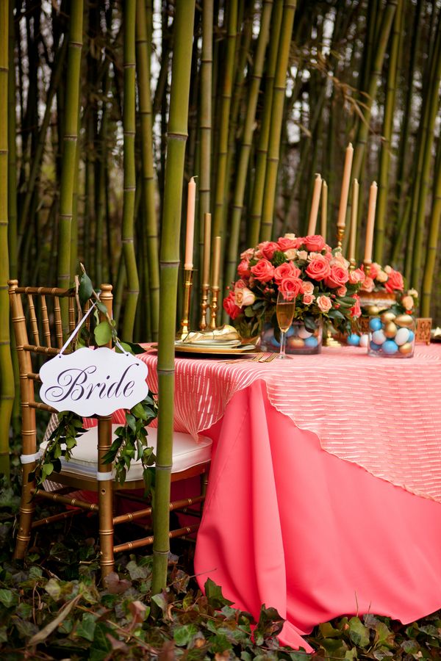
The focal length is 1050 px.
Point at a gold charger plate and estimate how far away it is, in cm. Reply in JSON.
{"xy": [214, 349], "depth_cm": 315.6}
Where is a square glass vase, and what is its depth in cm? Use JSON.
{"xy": [293, 338], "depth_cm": 330.8}
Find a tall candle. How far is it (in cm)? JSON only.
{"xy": [190, 224], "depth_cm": 334.3}
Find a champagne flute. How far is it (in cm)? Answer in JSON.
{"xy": [284, 317], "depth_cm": 310.7}
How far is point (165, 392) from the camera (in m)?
2.696
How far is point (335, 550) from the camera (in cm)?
294.0
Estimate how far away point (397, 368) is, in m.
3.103
